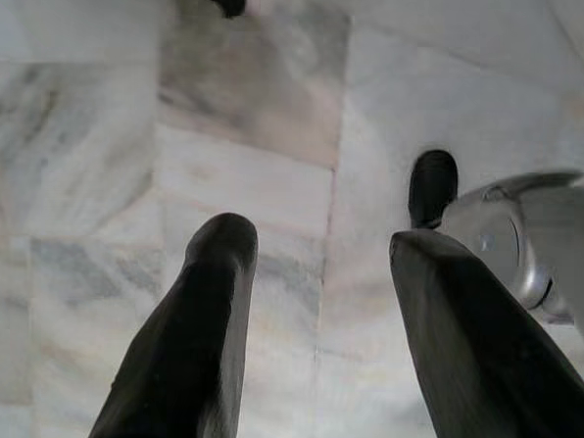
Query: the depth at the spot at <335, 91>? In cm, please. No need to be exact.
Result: 61 centimeters.
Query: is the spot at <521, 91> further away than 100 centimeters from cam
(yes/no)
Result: No.
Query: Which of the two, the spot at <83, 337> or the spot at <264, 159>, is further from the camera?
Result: The spot at <83, 337>.
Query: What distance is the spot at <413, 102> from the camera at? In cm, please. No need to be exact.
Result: 59 centimeters.
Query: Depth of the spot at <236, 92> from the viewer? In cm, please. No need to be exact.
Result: 63 centimeters.
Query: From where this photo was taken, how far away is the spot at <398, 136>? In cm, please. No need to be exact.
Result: 60 centimeters.
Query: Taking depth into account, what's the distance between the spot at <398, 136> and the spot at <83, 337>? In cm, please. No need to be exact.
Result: 68 centimeters.
